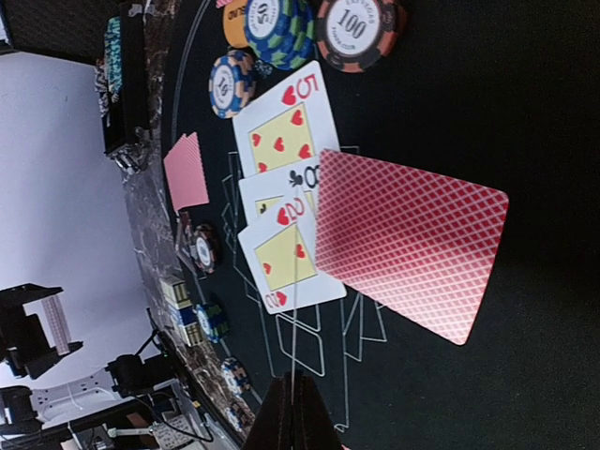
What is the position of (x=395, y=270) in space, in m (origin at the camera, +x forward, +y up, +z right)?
(0.131, -0.019, 0.044)

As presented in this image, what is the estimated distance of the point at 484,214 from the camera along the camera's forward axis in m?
0.094

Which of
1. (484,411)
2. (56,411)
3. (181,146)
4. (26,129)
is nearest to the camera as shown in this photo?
(484,411)

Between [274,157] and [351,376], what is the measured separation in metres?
0.133

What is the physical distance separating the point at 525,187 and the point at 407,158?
1.81 inches

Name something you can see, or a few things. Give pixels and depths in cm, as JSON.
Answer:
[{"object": "face-down card", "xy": [412, 244], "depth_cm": 12.1}]

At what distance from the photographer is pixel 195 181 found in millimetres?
281

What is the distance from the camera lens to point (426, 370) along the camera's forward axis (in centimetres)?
12.6

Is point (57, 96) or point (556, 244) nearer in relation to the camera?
point (556, 244)

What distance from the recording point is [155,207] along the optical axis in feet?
1.464

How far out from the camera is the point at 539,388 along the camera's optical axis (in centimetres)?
8.3

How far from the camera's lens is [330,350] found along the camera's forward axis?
7.06 inches

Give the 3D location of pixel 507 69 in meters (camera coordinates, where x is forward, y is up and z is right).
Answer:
(0.075, 0.048, 0.066)

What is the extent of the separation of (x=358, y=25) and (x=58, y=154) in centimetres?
76.3

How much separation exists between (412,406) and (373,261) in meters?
0.079

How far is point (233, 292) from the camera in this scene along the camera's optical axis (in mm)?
272

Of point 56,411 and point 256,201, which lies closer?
point 256,201

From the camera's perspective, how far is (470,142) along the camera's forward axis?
93 millimetres
